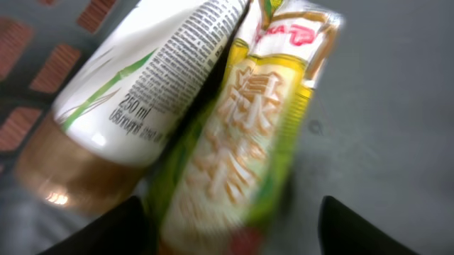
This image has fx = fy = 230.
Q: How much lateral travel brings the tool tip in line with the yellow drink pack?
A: 0.4cm to the left.
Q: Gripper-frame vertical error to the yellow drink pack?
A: 2.0cm up.
